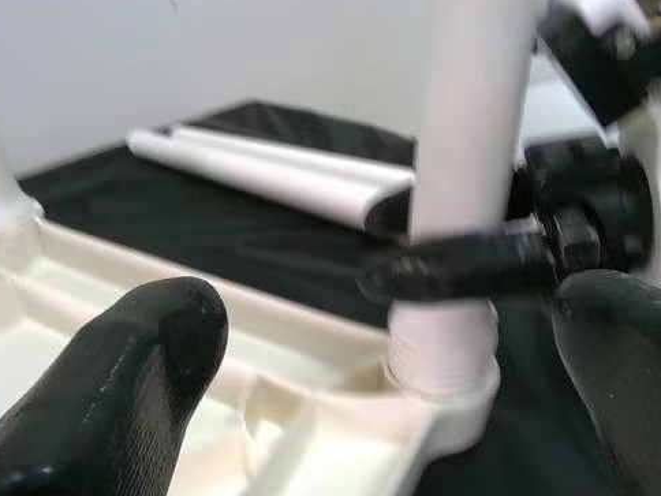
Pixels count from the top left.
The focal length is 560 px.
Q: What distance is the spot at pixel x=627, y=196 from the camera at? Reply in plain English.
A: Estimated at 19.7 centimetres.
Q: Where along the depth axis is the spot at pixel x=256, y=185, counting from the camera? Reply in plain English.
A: I'd say 47.8 centimetres.
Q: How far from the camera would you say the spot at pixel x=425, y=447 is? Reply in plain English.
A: 25.6 centimetres from the camera.
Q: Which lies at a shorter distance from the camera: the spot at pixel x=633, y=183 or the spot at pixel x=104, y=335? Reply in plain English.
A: I'd say the spot at pixel x=104, y=335.
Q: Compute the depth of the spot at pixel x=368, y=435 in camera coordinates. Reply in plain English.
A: Estimated at 26.7 centimetres.
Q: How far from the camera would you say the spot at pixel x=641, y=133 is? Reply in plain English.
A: That's 18.7 centimetres.
